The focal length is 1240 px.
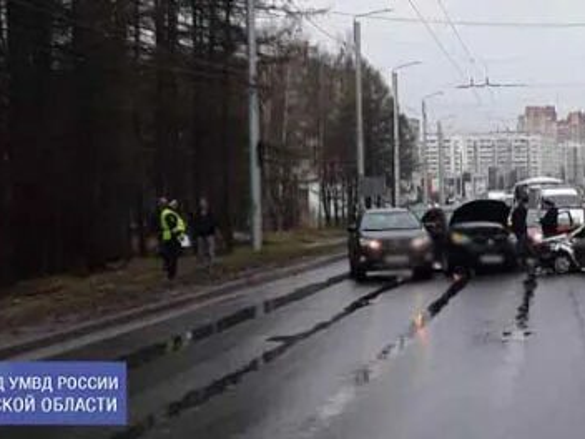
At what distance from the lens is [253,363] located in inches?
466

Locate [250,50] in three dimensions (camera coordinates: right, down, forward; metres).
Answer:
(-1.09, -4.40, 32.56)

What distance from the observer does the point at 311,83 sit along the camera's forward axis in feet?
231

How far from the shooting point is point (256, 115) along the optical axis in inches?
1325

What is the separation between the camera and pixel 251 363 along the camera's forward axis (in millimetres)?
11846

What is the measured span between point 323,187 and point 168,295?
5362 cm

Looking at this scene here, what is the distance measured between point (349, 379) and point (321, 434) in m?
2.54

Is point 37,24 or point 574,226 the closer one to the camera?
point 37,24

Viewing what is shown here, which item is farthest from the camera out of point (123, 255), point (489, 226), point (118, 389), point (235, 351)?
point (123, 255)

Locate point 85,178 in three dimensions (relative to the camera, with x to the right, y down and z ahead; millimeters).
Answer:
(-4902, -970, 30138)

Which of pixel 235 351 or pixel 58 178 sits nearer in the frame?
pixel 235 351

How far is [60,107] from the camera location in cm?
2804

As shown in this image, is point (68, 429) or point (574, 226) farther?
point (574, 226)

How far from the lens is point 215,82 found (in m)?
35.6

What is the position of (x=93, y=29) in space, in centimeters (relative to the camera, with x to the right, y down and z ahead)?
(-434, -418, 2778)

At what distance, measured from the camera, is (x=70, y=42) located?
28.3 meters

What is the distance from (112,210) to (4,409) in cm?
2610

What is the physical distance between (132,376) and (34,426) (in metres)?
4.51

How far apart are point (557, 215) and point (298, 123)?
37764 mm

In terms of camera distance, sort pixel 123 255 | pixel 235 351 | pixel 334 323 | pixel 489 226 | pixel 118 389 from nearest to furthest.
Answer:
pixel 118 389 → pixel 235 351 → pixel 334 323 → pixel 489 226 → pixel 123 255

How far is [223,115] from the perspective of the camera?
124 ft

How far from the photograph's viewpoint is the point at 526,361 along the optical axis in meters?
11.3

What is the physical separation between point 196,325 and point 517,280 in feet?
31.1
